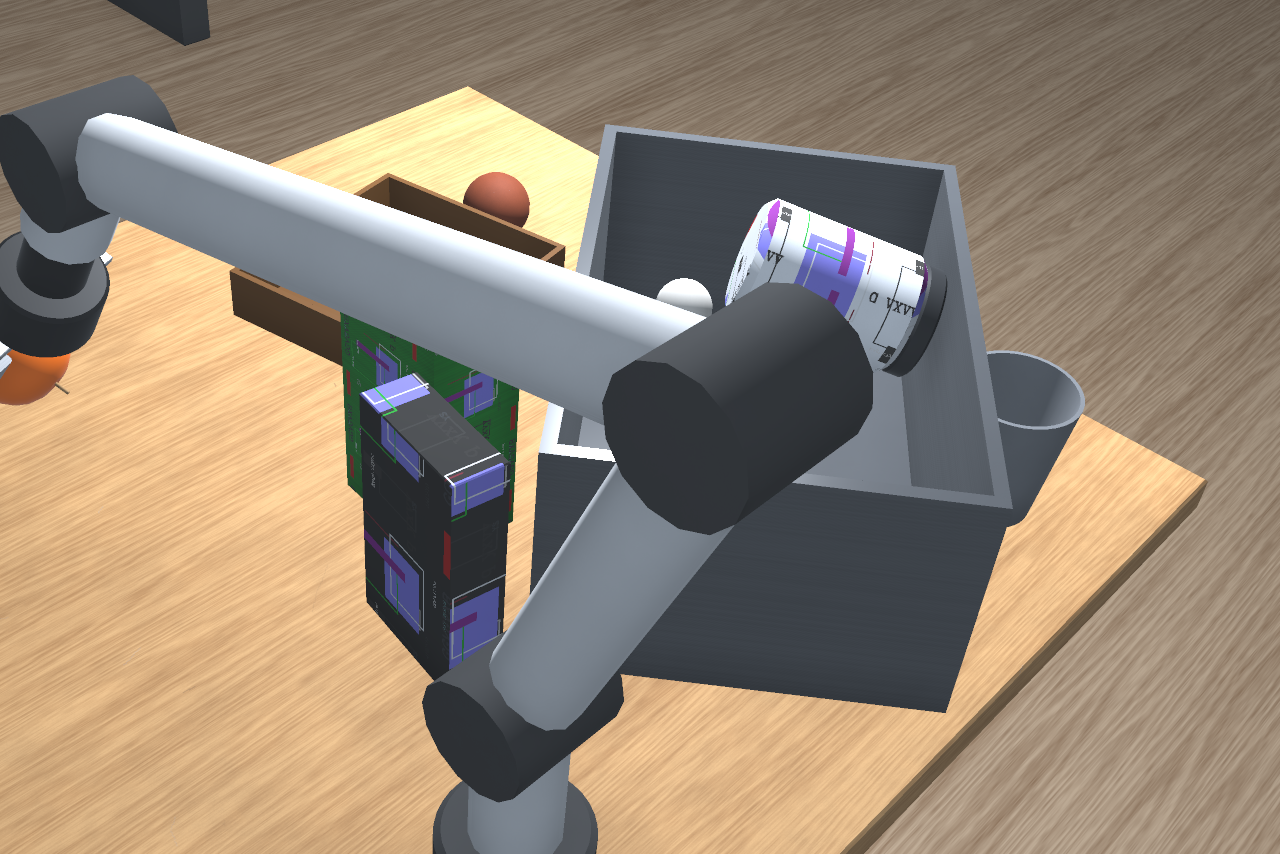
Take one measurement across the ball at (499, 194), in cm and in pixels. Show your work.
Actual size ≈ 5.2 cm
Opposite edges: (471, 183), (529, 207)
Size in pixels = √((529 − 471)² + (207 − 183)²) = 63 px
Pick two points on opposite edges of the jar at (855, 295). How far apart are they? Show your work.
Actual size ≈ 14.4 cm
Opposite edges: (741, 247), (934, 329)
Size in pixels = √((934 − 741)² + (329 − 247)²) = 210 px
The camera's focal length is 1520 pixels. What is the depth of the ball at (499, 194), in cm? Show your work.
Distance = focal length × actual size / size in pixels = 1520 × 5.2 / 63 = 125.5 cm
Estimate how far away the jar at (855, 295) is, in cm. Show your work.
Distance = focal length × actual size / size in pixels = 1520 × 14.4 / 210 = 104.2 cm
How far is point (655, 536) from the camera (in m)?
0.570
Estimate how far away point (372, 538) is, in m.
0.918
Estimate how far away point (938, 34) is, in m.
3.333
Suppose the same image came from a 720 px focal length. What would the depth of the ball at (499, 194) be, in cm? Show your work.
Distance = focal length × actual size / size in pixels = 720 × 5.2 / 63 = 59.4 cm
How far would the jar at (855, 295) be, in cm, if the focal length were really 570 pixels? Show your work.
Distance = focal length × actual size / size in pixels = 570 × 14.4 / 210 = 39.1 cm
